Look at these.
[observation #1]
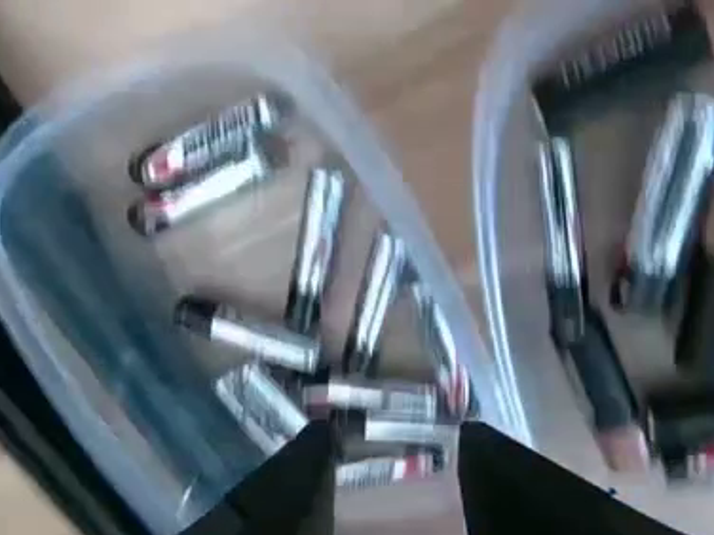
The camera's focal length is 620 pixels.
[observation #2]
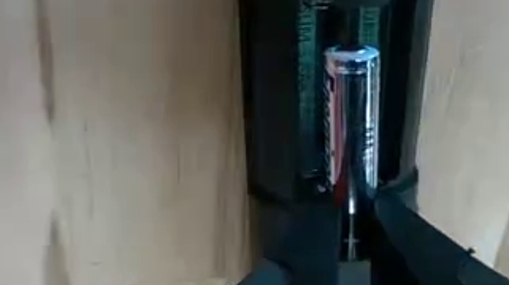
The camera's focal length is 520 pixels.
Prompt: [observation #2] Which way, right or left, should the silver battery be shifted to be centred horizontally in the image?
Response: Left.

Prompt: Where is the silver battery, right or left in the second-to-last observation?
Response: Left.

